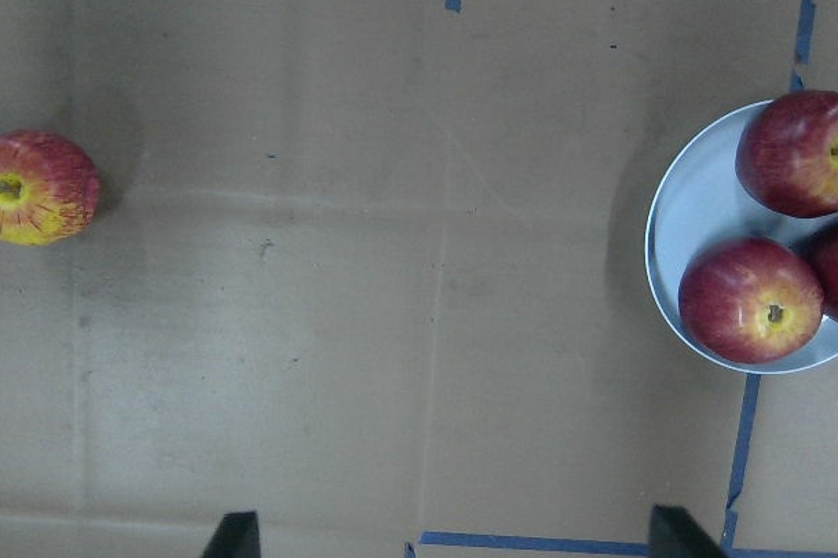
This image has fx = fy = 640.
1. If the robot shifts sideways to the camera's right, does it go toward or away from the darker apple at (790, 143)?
Toward.
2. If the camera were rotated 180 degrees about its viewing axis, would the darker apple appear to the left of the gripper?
Yes.
